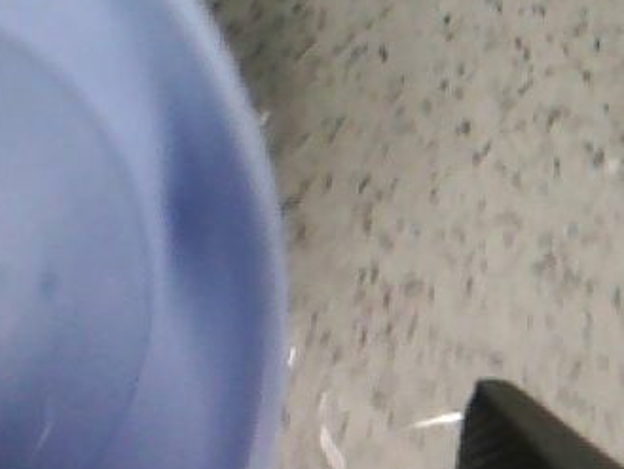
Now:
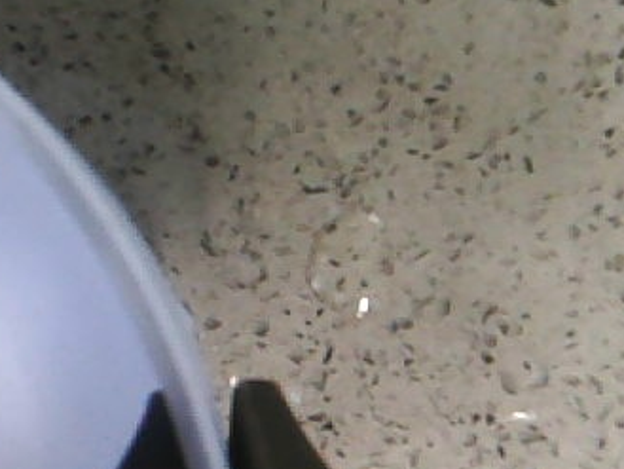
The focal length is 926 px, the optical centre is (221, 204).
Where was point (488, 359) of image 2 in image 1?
[368, 222]
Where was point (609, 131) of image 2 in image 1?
[447, 20]
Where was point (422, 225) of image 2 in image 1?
[300, 114]
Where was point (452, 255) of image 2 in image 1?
[328, 137]
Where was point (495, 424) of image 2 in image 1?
[380, 277]
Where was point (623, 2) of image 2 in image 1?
out of view
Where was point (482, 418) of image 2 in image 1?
[369, 273]
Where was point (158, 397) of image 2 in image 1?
on the gripper
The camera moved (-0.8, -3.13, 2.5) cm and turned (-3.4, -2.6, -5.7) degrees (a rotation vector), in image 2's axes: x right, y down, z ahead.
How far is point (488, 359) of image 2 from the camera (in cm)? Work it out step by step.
In image 1: (368, 222)
Lens distortion: small
With the camera's turn undone = (368, 222) rotated by (3.4, 2.6, 5.7) degrees = (412, 184)
Disparity in y = 184 - 359 = -175 px
Pixels from centre = 184 - 204 = -20 px
Depth = (focal length * move down - pixels from centre * move ahead) / disparity = (926 * (-3.13) - (-20) * 2.5) / (-175) = (-2898.38 - (-50)) / (-175) = -2848.38 / (-175) = 16.3 cm
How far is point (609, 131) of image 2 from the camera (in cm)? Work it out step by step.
In image 1: (447, 20)
Lens distortion: small
With the camera's turn undone = (447, 20) rotated by (3.4, 2.6, 5.7) degrees = (516, -14)
Disparity in y = -14 - 131 = -145 px
Pixels from centre = -14 - 204 = -218 px
Depth = (focal length * move down - pixels from centre * move ahead) / disparity = (926 * (-3.13) - (-218) * 2.5) / (-145) = (-2898.38 - (-545)) / (-145) = -2353.38 / (-145) = 16.2 cm
